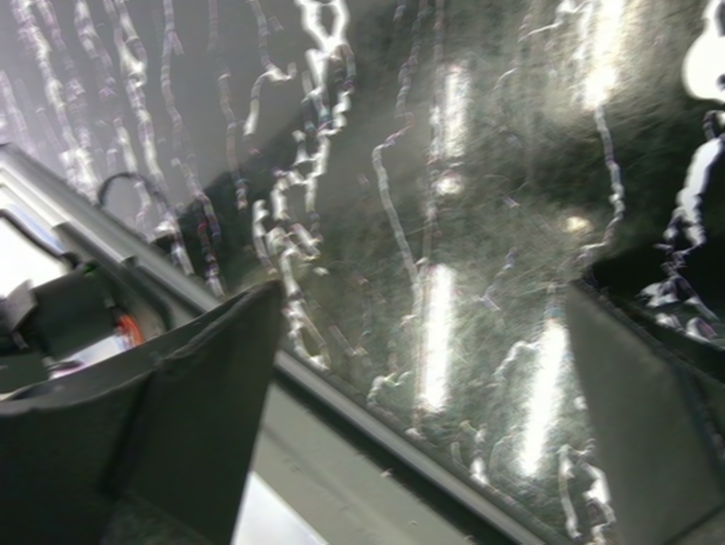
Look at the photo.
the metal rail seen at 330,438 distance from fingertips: 18 centimetres.
